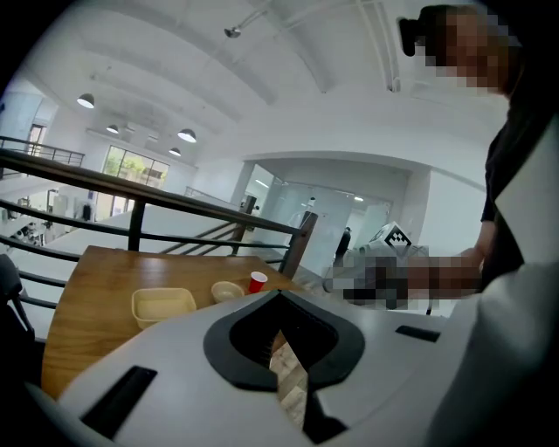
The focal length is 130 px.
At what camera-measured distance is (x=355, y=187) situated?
3000 millimetres

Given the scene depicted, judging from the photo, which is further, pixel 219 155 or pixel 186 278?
pixel 219 155

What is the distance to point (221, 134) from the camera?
4.053 m

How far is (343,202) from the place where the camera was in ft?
10.670

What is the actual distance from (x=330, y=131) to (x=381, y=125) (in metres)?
0.698

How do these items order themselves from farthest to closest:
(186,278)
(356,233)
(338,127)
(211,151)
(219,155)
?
(211,151), (219,155), (356,233), (338,127), (186,278)

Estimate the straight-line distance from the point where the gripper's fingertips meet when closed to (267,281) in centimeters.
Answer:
59.3

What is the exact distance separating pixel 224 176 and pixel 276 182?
1.681m

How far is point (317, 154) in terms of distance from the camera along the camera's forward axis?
1.802 m

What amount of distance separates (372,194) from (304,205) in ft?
6.212

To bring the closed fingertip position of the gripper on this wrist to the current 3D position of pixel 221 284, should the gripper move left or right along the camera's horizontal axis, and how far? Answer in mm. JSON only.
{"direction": "left", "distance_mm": 220}

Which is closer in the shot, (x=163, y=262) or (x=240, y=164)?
(x=163, y=262)

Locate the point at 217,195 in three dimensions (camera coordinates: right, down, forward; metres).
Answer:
(-1.850, -0.914, 3.721)

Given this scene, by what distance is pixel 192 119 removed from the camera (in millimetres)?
3258

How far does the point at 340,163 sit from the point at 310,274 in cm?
287.8

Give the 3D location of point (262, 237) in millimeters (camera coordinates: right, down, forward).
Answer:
(-567, 408, 4601)

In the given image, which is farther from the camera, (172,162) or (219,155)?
(172,162)

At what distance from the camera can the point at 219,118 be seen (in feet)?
10.748

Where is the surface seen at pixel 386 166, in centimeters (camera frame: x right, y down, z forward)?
(253.5, -141.6, 245.1)

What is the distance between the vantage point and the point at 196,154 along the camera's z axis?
4988 millimetres

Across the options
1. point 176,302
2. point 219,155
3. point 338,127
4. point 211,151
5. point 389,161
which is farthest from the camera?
point 211,151

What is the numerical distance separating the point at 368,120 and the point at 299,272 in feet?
10.318

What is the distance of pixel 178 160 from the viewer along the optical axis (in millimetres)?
4669

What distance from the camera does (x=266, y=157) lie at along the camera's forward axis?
100.58 inches

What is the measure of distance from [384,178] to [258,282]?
3.601 metres

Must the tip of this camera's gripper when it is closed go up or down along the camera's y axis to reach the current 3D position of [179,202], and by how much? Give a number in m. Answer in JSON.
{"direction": "up", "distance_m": 0.171}

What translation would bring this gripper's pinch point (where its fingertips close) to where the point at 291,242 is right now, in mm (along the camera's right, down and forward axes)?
(139, 133, 1417)
